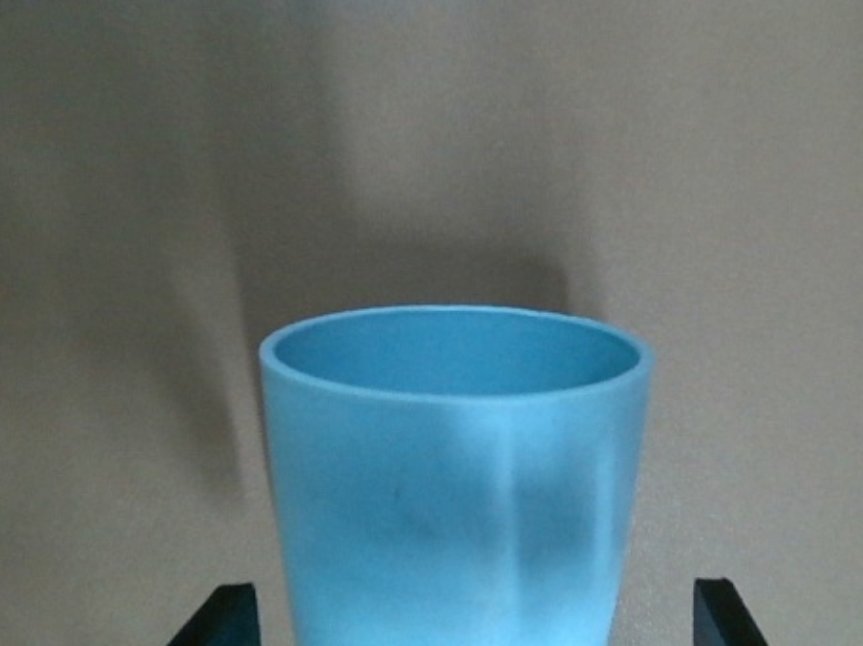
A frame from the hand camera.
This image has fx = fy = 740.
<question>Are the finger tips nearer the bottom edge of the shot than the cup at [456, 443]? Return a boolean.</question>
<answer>True</answer>
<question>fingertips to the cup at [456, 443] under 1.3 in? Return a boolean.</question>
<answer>False</answer>
